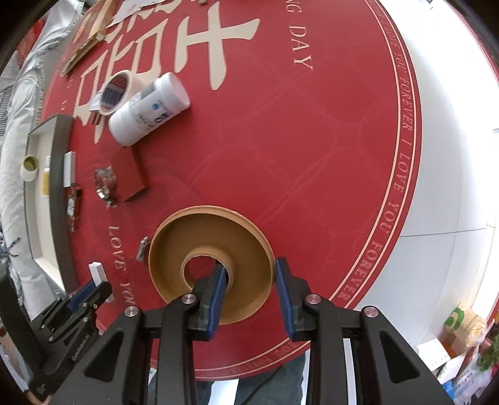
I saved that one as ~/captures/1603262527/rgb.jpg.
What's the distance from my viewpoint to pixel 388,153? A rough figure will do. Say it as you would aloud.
thirteen centimetres
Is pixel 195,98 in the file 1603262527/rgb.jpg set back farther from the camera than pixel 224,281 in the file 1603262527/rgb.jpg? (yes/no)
yes
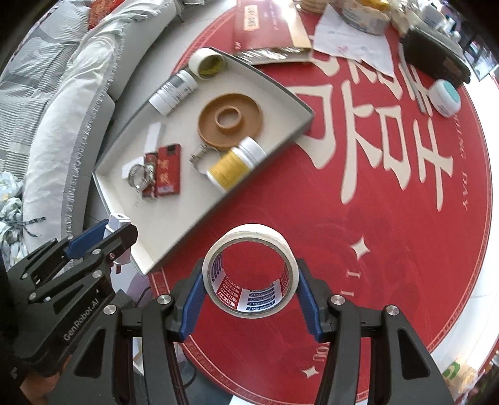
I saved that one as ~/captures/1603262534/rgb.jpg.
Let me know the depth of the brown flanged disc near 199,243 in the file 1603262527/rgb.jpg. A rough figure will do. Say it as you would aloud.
eleven centimetres
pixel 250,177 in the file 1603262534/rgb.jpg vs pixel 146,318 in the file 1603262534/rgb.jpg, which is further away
pixel 250,177 in the file 1603262534/rgb.jpg
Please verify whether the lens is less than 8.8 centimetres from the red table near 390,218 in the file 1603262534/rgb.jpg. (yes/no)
no
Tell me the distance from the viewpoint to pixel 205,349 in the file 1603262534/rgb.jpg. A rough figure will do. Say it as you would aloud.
twenty-three centimetres
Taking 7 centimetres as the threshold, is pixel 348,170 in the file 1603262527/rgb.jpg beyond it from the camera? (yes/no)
yes
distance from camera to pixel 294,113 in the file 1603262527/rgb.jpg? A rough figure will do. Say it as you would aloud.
fourteen centimetres
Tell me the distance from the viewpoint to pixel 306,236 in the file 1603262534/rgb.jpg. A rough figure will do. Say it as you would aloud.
twenty-one centimetres
